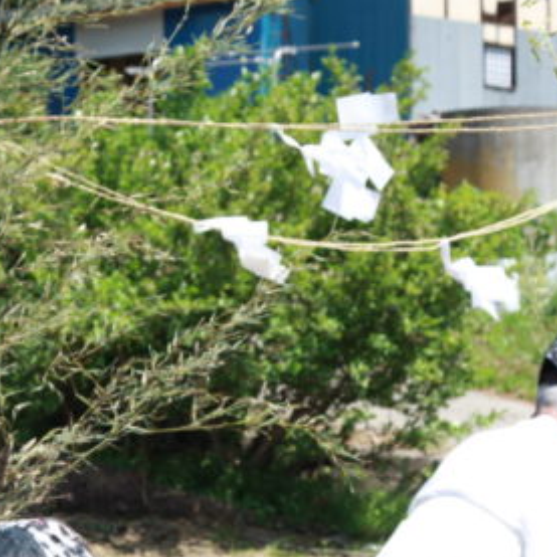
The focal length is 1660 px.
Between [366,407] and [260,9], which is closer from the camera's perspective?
[260,9]

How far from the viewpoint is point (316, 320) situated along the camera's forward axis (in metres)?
10.2

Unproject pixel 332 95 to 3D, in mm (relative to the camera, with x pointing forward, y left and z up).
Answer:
(10548, -336, 1144)

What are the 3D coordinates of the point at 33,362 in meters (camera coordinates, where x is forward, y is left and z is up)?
(9.06, 1.35, -0.46)

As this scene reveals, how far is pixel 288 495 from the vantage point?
10791 mm

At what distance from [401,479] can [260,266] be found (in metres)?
7.39

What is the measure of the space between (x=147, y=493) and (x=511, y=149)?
11740 millimetres

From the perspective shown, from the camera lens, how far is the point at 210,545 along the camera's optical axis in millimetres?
10121

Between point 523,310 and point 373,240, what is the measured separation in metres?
1.35

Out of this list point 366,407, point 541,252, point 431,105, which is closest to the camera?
point 541,252

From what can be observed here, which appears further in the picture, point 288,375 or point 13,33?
point 288,375

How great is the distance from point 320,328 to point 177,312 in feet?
3.15

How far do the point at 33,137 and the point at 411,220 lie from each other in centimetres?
619

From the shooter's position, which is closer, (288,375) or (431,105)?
(288,375)

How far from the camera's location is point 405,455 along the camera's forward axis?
39.2ft

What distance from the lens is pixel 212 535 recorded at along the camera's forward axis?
406 inches

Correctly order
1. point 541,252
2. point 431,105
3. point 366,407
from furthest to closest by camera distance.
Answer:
1. point 431,105
2. point 366,407
3. point 541,252

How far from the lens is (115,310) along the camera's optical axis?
933cm

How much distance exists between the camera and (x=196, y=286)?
33.2 ft

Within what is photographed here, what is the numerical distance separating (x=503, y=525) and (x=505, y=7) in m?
25.4

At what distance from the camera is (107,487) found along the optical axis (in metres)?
10.7

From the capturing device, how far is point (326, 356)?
10359 mm

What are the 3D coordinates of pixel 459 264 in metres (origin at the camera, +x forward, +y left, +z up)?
(5.02, -0.54, 0.04)
